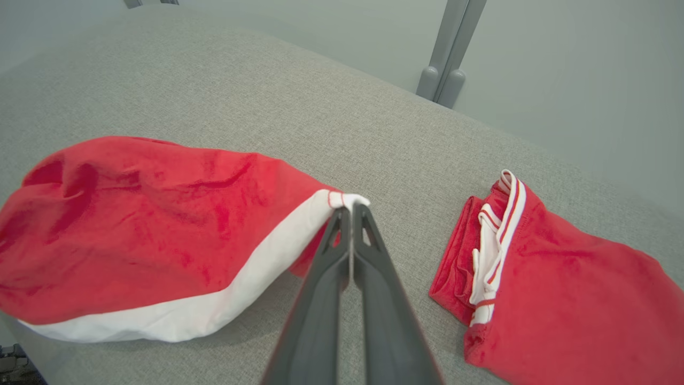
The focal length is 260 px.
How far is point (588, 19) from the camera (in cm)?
40.1
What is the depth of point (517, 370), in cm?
16.2
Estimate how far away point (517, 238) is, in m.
0.217
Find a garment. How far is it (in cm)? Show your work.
Location: (155, 228)
Edge pixels: (183, 146), (183, 339)
Apparent size = 339 - 146 = 193 px
True size ≈ 13.2 cm
Depth = focal length · true size / apparent size = 260 · 13.2 / 193 = 17.8 cm
